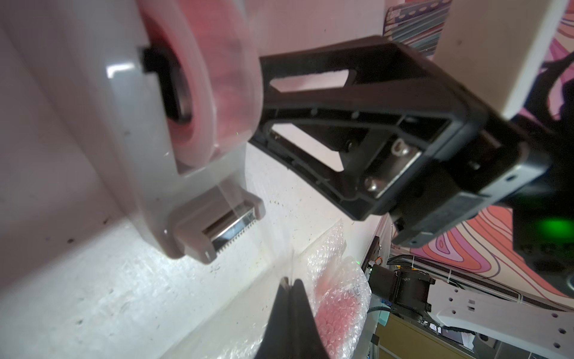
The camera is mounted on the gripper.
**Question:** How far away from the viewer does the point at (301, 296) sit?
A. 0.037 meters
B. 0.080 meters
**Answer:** B. 0.080 meters

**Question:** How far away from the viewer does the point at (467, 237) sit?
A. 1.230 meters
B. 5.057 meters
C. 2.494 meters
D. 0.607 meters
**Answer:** D. 0.607 meters

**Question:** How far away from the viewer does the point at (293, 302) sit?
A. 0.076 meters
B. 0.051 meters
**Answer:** A. 0.076 meters

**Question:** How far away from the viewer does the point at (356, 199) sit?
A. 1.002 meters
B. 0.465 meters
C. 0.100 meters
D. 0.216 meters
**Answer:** C. 0.100 meters

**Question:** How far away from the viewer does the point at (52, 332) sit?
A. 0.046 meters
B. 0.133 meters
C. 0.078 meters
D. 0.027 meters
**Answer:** C. 0.078 meters

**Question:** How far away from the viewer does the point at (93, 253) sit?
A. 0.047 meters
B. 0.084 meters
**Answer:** B. 0.084 meters

